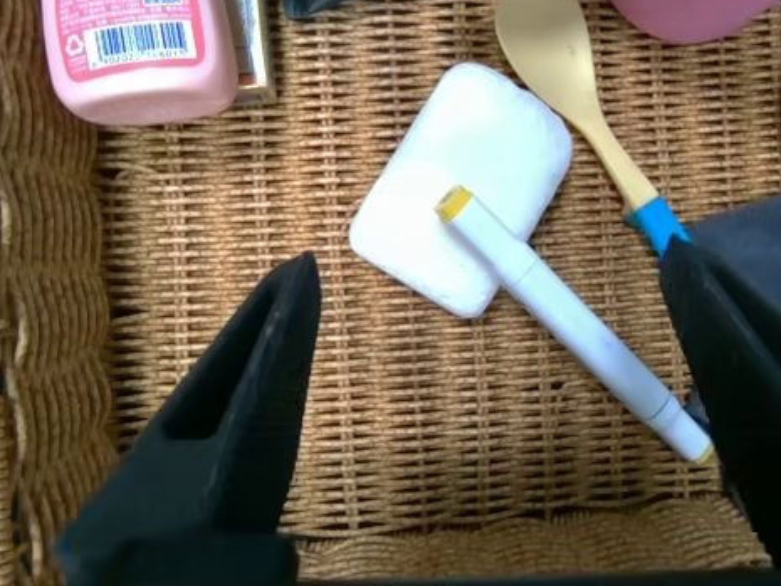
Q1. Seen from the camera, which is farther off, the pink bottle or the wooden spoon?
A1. the wooden spoon

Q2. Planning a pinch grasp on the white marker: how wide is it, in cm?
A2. around 1.6 cm

